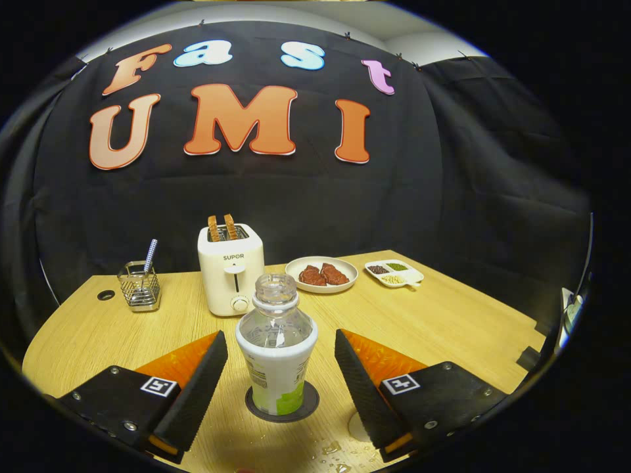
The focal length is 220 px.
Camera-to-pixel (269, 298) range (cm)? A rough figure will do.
12 centimetres.
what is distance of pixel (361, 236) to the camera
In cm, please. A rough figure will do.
86 centimetres.
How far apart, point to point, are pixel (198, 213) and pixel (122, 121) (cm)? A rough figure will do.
49 centimetres.
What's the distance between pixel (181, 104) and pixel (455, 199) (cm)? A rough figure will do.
131 centimetres.
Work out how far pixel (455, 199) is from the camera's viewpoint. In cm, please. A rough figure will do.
98 centimetres.
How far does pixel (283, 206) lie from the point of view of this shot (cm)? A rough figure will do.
69 centimetres.
